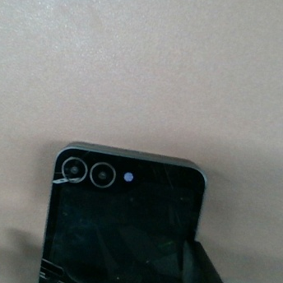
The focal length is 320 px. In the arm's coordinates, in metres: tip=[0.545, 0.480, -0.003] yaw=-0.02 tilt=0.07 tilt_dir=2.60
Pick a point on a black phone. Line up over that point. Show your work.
Black phone: pixel (120, 242)
Where the gripper would land: (92, 247)
Error right in the image ≈ 0.015 m
Error up in the image ≈ 0.008 m
Image right, in the arm's axes = (cos(yaw), sin(yaw)) = (cos(-0.02), sin(-0.02)) = (1.000, -0.020)
Image up, in the arm's axes = (-sin(yaw), cos(yaw)) = (0.020, 1.000)
Move = error right * image right + error up * image up = 0.015 * (1.000, -0.020) + 0.008 * (0.020, 1.000) = (0.015, 0.008) m
New position = tip + move = (0.545, 0.480) + (0.015, 0.008) = (0.560, 0.488) m
Length of the move = sqrt(0.015^2 + 0.008^2) = 0.017 m
Lined up before moving (within 0.02 m)? 0.017 < 0.02, so yes
